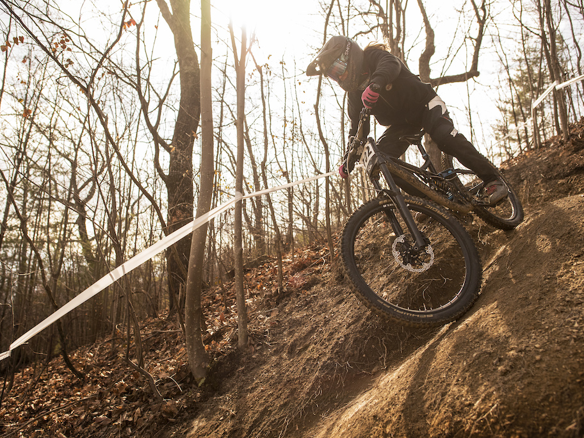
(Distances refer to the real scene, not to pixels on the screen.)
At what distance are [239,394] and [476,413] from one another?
2120mm

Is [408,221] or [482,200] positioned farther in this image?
[482,200]

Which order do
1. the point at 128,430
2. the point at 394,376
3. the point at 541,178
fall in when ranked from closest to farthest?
the point at 394,376, the point at 128,430, the point at 541,178

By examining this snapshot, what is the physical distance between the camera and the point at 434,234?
3.42m

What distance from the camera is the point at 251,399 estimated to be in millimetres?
2793

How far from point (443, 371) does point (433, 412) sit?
243mm

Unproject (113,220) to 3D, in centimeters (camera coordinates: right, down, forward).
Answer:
(-231, 2, 421)

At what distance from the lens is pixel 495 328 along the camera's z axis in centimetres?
179

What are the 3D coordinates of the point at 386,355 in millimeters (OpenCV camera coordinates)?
(715, 1033, 2516)

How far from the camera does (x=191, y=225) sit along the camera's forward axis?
3.15 meters

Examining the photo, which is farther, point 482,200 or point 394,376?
point 482,200

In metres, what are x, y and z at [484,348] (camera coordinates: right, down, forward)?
(0.99, 0.66, 1.71)

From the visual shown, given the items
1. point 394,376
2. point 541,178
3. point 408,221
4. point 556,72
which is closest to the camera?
point 394,376

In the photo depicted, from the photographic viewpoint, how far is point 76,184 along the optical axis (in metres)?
10.1

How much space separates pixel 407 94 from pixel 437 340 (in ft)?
7.33

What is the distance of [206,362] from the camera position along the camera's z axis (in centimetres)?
338

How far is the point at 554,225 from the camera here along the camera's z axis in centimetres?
254

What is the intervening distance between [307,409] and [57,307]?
406 cm

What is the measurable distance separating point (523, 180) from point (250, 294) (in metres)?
4.48

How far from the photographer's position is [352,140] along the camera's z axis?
9.96 ft

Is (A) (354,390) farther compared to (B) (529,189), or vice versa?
(B) (529,189)

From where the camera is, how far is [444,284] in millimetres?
2834

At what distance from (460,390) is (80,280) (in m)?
15.6
